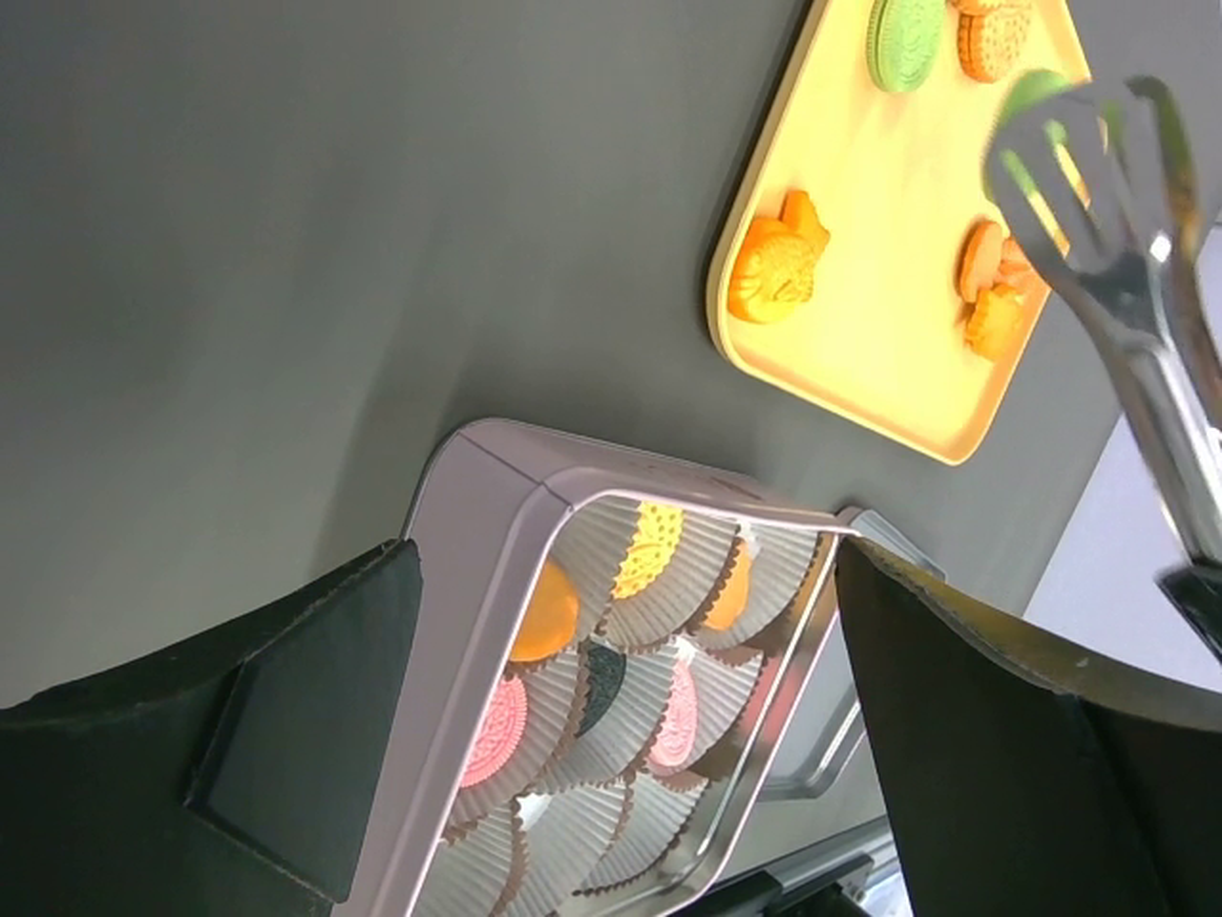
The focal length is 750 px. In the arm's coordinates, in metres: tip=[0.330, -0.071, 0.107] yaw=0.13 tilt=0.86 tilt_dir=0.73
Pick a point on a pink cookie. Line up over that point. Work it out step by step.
Pink cookie: pixel (676, 740)
Spot straight below the gripper: (403, 429)
Error right in the image ≈ 0.087 m
Error up in the image ≈ -0.159 m
Image right, in the arm's axes = (cos(yaw), sin(yaw)) = (cos(0.13), sin(0.13)) = (0.992, 0.130)
Image up, in the arm's axes = (-sin(yaw), cos(yaw)) = (-0.130, 0.992)
Move = error right × image right + error up × image up = 0.087 × (0.992, 0.130) + (-0.159) × (-0.130, 0.992) = (0.107, -0.146) m
Goal = tip + move = (0.330, -0.071) + (0.107, -0.146) = (0.437, -0.217) m
Distance to move = √(0.107² + (-0.146)²) = 0.181 m
Lined up already (within 0.02 m)? 0.181 ≥ 0.02, so no
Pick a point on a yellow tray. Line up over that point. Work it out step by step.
Yellow tray: pixel (875, 352)
Spot straight below the gripper: (403, 429)
Error right in the image ≈ 0.250 m
Error up in the image ≈ -0.030 m (measured parallel to the ground, though from here the point appears above the landing spot)
Image right, in the arm's axes = (cos(yaw), sin(yaw)) = (cos(0.13), sin(0.13)) = (0.992, 0.130)
Image up, in the arm's axes = (-sin(yaw), cos(yaw)) = (-0.130, 0.992)
Move = error right × image right + error up × image up = 0.250 × (0.992, 0.130) + (-0.030) × (-0.130, 0.992) = (0.252, 0.003) m
Goal = tip + move = (0.330, -0.071) + (0.252, 0.003) = (0.582, -0.068) m
Distance to move = √(0.252² + 0.003²) = 0.252 m
Lined up already (within 0.02 m)? 0.252 ≥ 0.02, so no
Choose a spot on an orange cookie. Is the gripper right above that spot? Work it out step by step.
Orange cookie: pixel (982, 249)
Spot straight below the gripper: (403, 429)
Error right in the image ≈ 0.330 m
Error up in the image ≈ 0.013 m
Image right, in the arm's axes = (cos(yaw), sin(yaw)) = (cos(0.13), sin(0.13)) = (0.992, 0.130)
Image up, in the arm's axes = (-sin(yaw), cos(yaw)) = (-0.130, 0.992)
Move = error right × image right + error up × image up = 0.330 × (0.992, 0.130) + 0.013 × (-0.130, 0.992) = (0.326, 0.056) m
Goal = tip + move = (0.330, -0.071) + (0.326, 0.056) = (0.656, -0.015) m
Distance to move = √(0.326² + 0.056²) = 0.331 m
Lined up (within 0.02 m)? 0.331 ≥ 0.02, so no
